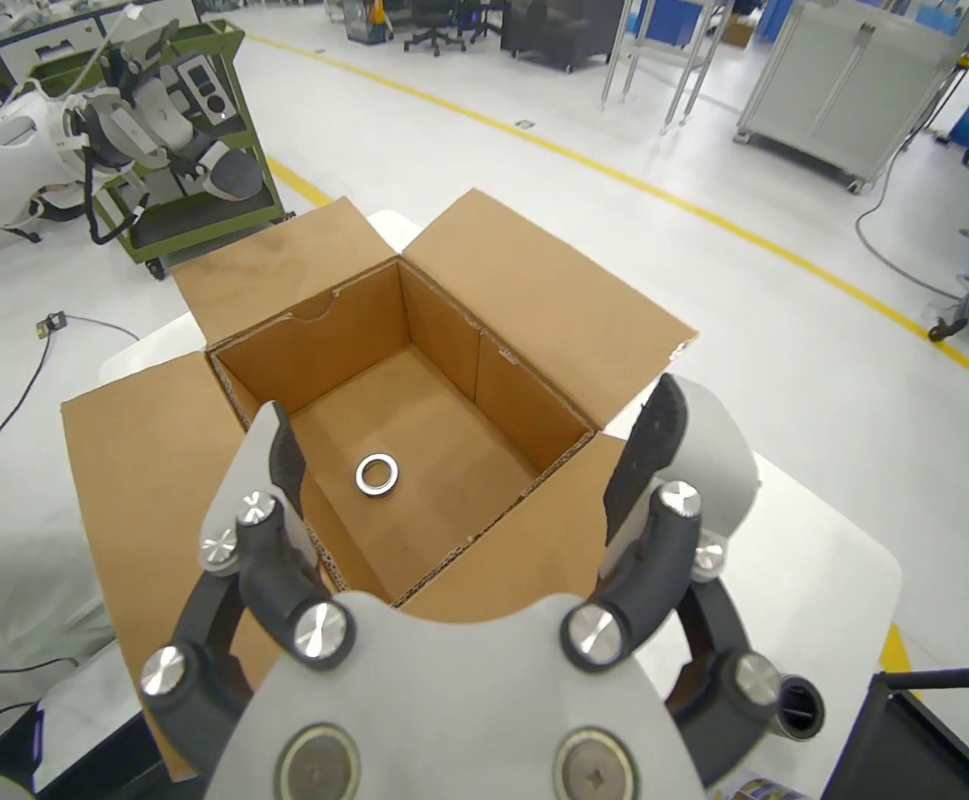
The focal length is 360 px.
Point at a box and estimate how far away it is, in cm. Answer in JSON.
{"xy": [479, 359], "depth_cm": 41.5}
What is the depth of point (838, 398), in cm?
120.5
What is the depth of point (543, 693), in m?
0.051
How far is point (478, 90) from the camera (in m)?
2.710
